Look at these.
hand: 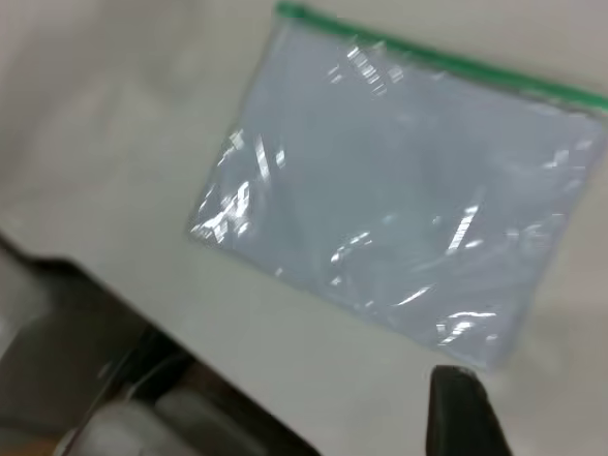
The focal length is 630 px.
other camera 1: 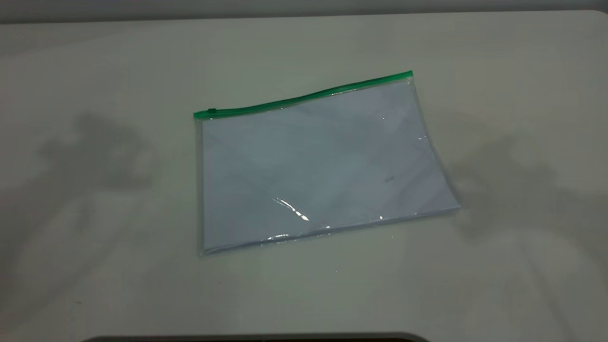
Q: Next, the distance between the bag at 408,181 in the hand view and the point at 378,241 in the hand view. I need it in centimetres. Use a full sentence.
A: The distance separating the bag at 408,181 in the hand view and the point at 378,241 in the hand view is roughly 5.8 cm.
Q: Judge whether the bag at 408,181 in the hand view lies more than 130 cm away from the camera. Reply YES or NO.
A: NO.
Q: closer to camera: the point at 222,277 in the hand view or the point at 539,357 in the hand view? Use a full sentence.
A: Between the point at 222,277 in the hand view and the point at 539,357 in the hand view, the one closer to the camera is the point at 539,357 in the hand view.
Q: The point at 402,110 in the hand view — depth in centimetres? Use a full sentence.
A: Relative to the camera, the point at 402,110 in the hand view sits at a depth of 55.7 cm.
